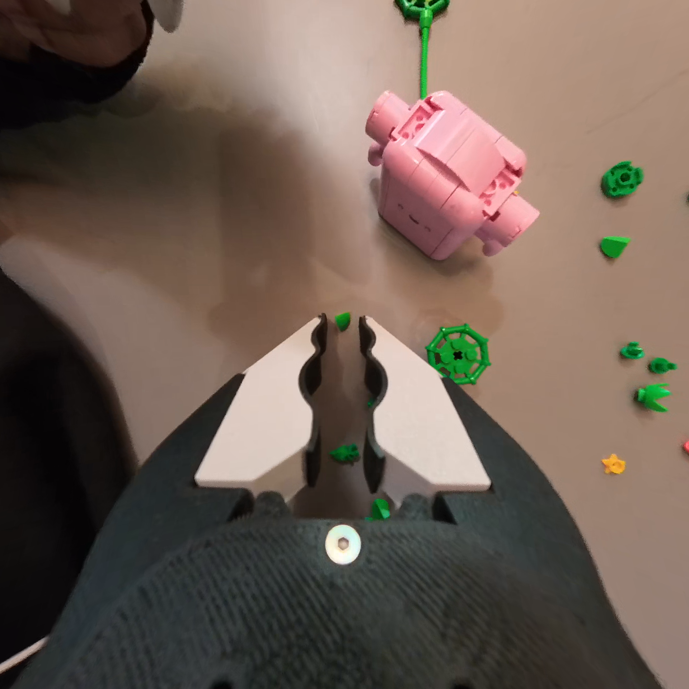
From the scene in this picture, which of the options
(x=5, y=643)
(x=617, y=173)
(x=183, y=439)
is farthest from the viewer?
(x=617, y=173)

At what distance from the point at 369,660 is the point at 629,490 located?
18.1cm

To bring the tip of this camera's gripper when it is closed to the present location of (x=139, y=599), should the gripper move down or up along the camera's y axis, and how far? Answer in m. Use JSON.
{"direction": "down", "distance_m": 0.053}

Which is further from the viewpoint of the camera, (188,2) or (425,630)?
(188,2)

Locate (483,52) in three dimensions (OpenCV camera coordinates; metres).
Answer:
(0.071, -0.149, 0.147)

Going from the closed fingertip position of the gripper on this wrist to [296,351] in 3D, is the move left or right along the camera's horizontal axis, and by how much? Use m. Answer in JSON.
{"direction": "left", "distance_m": 0.018}

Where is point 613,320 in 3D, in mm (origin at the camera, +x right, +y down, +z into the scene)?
(135, -12, 146)

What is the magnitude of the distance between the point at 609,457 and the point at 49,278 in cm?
32.2

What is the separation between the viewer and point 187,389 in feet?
0.537

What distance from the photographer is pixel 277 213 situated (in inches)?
6.20

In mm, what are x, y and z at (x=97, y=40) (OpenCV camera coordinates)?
(-90, -111, 105)

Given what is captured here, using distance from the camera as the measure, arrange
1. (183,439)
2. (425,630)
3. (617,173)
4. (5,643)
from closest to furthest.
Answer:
(425,630)
(183,439)
(5,643)
(617,173)

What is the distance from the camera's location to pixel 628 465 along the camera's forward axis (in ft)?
0.480

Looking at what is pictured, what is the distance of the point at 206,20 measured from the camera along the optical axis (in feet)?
0.516

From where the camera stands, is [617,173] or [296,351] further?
[617,173]

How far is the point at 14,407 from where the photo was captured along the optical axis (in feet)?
0.428

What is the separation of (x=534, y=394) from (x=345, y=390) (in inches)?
3.86

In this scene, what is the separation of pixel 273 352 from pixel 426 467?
0.064m

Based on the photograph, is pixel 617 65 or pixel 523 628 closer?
pixel 523 628

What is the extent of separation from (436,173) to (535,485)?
3.96 inches

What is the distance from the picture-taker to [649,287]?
5.66 inches

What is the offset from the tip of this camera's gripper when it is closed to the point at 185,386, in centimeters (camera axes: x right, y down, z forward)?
(-9.0, 3.8, 1.1)

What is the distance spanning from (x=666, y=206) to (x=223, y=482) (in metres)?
0.224

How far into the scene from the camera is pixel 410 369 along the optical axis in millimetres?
97

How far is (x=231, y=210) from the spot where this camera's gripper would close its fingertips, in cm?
8.7

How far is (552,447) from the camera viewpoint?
149 mm

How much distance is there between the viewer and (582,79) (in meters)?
0.144
